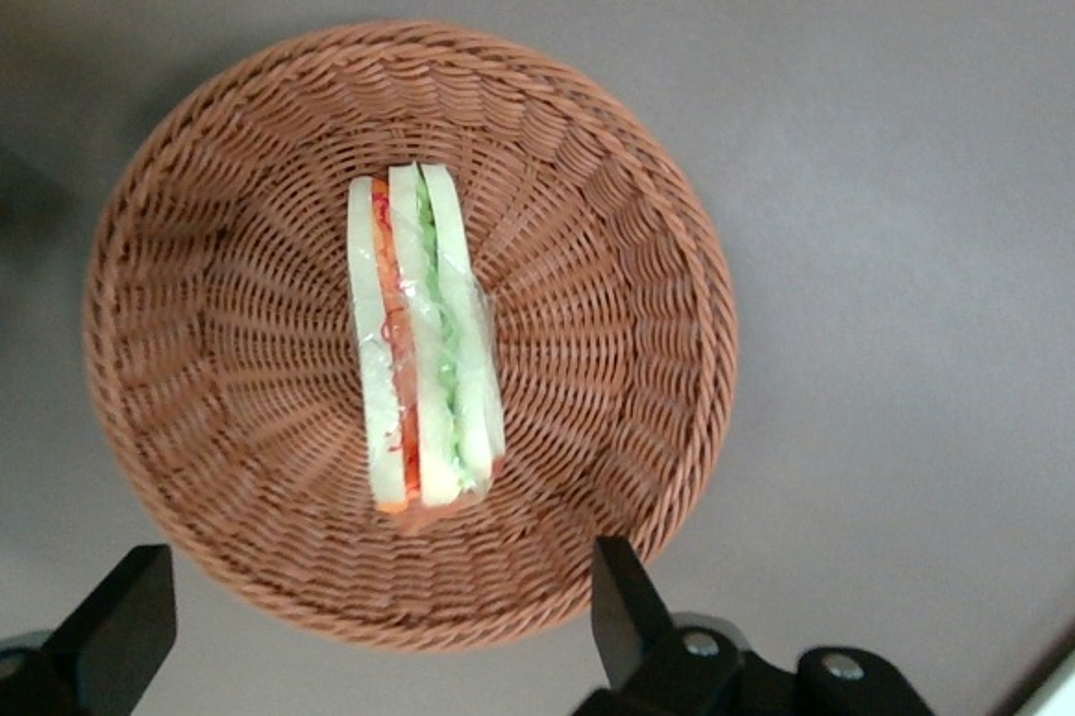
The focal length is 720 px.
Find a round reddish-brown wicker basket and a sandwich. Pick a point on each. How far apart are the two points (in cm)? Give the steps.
Round reddish-brown wicker basket: pixel (224, 315), depth ~ 36.1 cm
Sandwich: pixel (424, 343), depth ~ 27.5 cm
Difference across the image ~ 10.9 cm
Depth difference = 36.1 - 27.5 = 8.6 cm
Total distance = sqrt(difference across the image**2 + depth difference**2) = sqrt(10.9**2 + 8.6**2) = 13.9 cm
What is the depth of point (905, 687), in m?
0.095
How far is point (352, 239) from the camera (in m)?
0.302
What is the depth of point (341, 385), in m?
0.364
